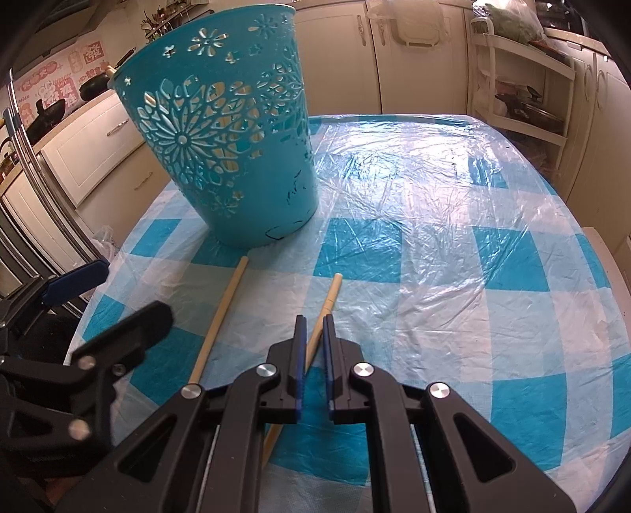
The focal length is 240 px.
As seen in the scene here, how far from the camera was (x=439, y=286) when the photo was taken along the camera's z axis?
5.12 inches

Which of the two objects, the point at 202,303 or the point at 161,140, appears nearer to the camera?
the point at 161,140

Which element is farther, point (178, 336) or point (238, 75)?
point (178, 336)

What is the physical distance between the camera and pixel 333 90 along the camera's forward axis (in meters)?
0.82

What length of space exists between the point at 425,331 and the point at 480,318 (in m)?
0.04

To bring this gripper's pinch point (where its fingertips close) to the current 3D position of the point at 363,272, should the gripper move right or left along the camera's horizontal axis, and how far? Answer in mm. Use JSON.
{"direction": "right", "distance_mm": 29}

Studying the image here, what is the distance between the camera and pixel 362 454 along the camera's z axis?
3.27 inches

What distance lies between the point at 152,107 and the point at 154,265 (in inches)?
6.13

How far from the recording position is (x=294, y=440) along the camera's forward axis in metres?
0.09

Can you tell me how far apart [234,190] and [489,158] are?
0.26 m

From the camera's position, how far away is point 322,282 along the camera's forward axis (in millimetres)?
150

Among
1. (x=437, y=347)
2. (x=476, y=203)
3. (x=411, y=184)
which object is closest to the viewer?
(x=437, y=347)

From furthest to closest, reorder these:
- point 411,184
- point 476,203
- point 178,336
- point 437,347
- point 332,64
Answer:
point 332,64
point 411,184
point 476,203
point 178,336
point 437,347

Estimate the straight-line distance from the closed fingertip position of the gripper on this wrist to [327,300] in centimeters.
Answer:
1.9

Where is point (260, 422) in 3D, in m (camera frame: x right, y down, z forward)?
(-0.017, 0.050, 0.064)

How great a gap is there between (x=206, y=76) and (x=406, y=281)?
155 mm

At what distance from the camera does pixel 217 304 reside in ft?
0.50

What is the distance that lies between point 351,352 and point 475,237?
12.5cm

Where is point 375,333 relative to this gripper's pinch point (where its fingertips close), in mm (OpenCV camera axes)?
(31, 0, -7)

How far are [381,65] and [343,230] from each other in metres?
0.92

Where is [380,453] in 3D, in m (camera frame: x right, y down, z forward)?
(0.016, 0.046, 0.044)

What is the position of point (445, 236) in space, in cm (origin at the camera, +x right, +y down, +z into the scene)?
(9.0, -1.9, 15.2)

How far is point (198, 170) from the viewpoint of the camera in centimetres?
12.2

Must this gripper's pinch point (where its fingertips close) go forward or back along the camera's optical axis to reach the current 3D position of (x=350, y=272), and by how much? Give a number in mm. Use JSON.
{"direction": "forward", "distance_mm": 22}

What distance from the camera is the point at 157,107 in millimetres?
84

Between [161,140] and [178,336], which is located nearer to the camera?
[161,140]

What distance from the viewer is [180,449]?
41mm
